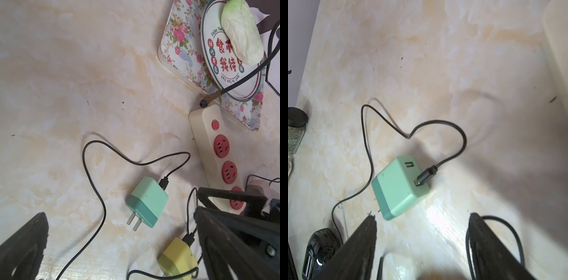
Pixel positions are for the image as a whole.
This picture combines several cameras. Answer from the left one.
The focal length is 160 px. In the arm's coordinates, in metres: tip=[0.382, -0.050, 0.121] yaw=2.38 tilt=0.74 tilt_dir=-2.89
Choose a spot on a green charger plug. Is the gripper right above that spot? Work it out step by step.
Green charger plug: pixel (146, 201)
Going straight down, the gripper lands at: (82, 191)
Gap right in the picture: about 0.076 m
Gap up in the picture: about -0.013 m
Picture right, in the arm's axes = (cos(yaw), sin(yaw)) = (cos(2.38), sin(2.38)) = (-0.724, 0.690)
Picture up, in the arm's axes = (-sin(yaw), cos(yaw)) = (-0.690, -0.724)
Move = gap right * picture right + gap up * picture up = 0.076 * (-0.724, 0.690) + (-0.013) * (-0.690, -0.724) = (-0.046, 0.062) m
New position = tip + move = (0.382, -0.050) + (-0.046, 0.062) = (0.336, 0.012) m
Length of the move = sqrt((-0.046)^2 + 0.062^2) = 0.077 m
Lined up (within 0.02 m)? 0.077 >= 0.02, so no
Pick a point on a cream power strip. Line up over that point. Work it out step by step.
Cream power strip: pixel (207, 136)
Going straight down, the gripper lands at: (82, 191)
Gap right in the picture: about 0.195 m
Gap up in the picture: about 0.071 m
Picture right, in the arm's axes = (cos(yaw), sin(yaw)) = (cos(2.38), sin(2.38)) = (-0.724, 0.690)
Picture up, in the arm's axes = (-sin(yaw), cos(yaw)) = (-0.690, -0.724)
Move = gap right * picture right + gap up * picture up = 0.195 * (-0.724, 0.690) + 0.071 * (-0.690, -0.724) = (-0.190, 0.083) m
New position = tip + move = (0.382, -0.050) + (-0.190, 0.083) = (0.192, 0.033) m
Length of the move = sqrt((-0.190)^2 + 0.083^2) = 0.207 m
Lined up before the move (within 0.02 m)? 0.207 >= 0.02, so no
